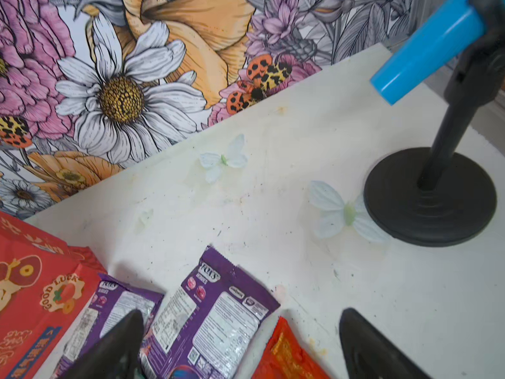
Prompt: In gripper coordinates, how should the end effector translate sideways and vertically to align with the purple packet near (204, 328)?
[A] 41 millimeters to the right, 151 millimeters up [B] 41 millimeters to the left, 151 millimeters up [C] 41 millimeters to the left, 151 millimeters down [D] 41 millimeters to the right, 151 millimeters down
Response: C

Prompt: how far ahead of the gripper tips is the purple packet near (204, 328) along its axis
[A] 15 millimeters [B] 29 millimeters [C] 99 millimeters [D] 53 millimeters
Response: C

